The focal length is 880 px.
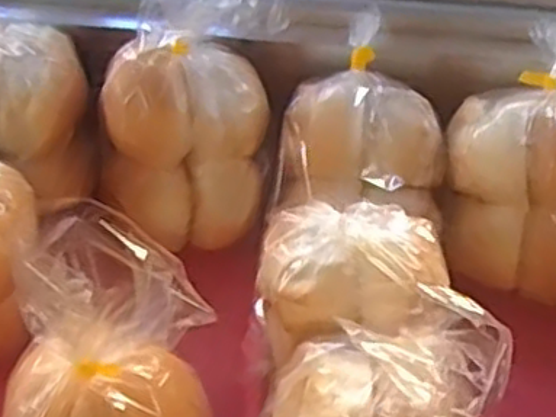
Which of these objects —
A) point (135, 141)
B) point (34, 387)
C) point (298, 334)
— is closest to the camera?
point (34, 387)

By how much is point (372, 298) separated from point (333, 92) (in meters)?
0.14

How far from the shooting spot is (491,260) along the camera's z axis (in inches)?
23.08

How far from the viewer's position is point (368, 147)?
0.56m

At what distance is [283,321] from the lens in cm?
48.4

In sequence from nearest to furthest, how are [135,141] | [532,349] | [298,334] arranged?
[298,334]
[135,141]
[532,349]

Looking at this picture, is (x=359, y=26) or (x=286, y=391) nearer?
(x=286, y=391)

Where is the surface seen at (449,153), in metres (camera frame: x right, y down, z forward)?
(0.112, -0.036, 0.574)

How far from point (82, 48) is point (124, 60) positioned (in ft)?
0.19

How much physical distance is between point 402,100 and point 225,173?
0.406ft

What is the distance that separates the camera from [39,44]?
0.55 metres

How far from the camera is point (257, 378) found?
0.54 metres

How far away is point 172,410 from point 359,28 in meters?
0.28

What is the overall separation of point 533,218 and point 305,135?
157 mm

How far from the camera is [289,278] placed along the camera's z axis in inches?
19.04

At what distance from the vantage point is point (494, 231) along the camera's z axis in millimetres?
579

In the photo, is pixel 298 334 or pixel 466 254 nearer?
pixel 298 334

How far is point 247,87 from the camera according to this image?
1.805 feet

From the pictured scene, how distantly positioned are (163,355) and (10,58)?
0.744ft

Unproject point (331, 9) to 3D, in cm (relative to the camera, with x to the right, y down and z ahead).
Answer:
(3.5, -12.9, 56.7)

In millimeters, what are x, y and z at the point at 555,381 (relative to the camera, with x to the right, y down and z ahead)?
(202, 126, 644)

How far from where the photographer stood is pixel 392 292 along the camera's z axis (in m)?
0.49
